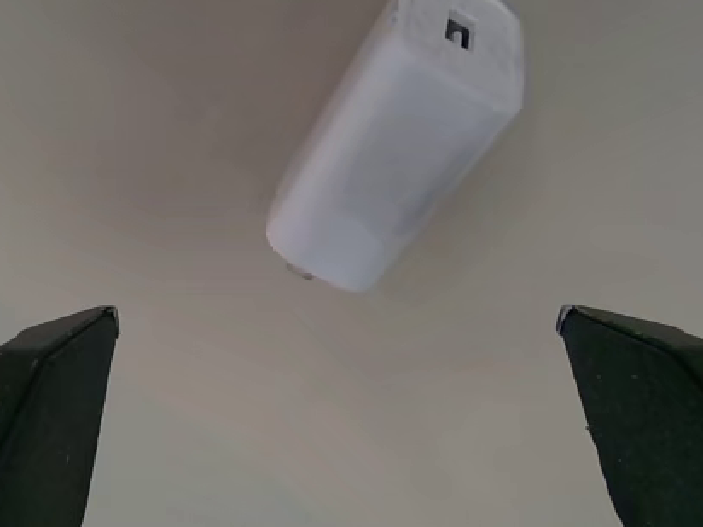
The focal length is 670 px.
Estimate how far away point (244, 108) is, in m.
0.136
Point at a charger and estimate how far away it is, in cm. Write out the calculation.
Position in the image: (396, 127)
Edges: (334, 97), (464, 175)
Size in the image = sqrt((464 - 334)**2 + (175 - 97)**2) = 152 px
Real size ~ 2.7 cm
Depth = focal length * real size / size in the image = 670 * 2.7 / 152 = 11.9 cm
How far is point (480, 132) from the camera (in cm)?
11.3
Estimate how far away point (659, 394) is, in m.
0.078
